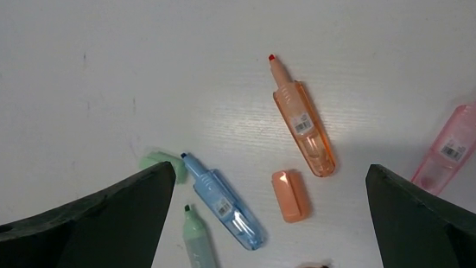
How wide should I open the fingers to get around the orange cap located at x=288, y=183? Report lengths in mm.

approx. 25 mm

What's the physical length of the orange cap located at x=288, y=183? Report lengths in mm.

approx. 43 mm

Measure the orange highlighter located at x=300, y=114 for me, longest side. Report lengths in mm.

approx. 114 mm

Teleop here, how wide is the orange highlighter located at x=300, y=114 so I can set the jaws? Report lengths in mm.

approx. 27 mm

